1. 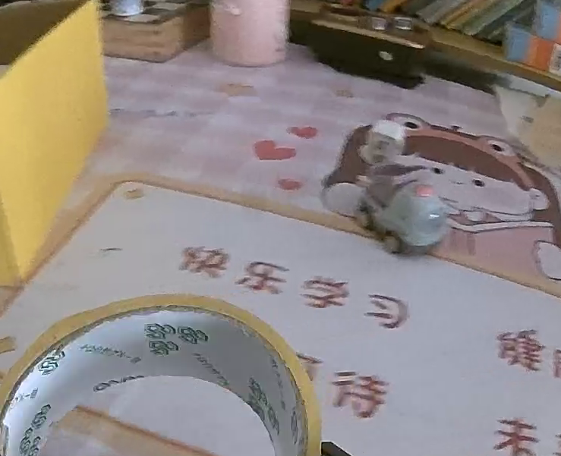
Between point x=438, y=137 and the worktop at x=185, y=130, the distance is 24 cm.
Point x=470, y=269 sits 37 cm from the camera.
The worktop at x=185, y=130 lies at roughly 48 cm from the camera.
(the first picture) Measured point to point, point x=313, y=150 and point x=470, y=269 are 17 cm apart.
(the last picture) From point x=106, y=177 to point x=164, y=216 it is 7 cm.
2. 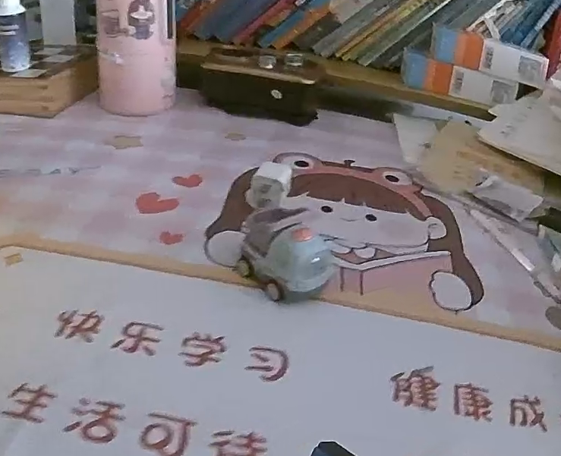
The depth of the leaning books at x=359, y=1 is 70 cm.
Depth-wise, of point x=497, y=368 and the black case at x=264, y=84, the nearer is point x=497, y=368.
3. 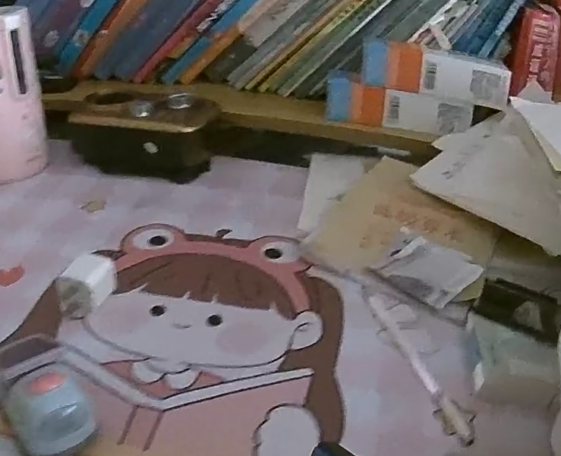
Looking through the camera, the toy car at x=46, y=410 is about 23 cm away.
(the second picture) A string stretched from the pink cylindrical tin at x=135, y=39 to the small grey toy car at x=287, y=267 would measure 34 cm.
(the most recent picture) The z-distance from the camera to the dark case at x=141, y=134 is 49 cm.
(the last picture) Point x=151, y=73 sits 64 cm from the camera.
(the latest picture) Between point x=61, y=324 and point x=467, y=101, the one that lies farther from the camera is point x=467, y=101.
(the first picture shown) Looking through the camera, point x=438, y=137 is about 53 cm away.
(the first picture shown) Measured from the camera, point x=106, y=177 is 41 cm away.
